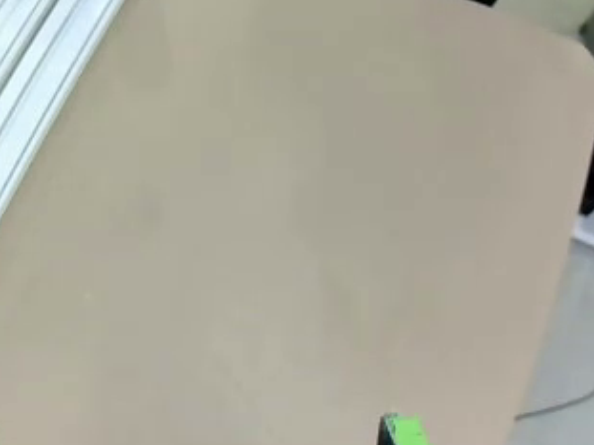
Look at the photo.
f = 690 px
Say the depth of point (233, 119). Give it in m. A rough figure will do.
around 0.63 m

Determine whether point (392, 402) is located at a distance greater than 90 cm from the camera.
no

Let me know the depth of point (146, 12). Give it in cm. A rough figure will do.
around 67 cm

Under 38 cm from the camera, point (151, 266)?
no

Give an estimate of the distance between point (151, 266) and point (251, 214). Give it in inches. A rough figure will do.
around 4 in

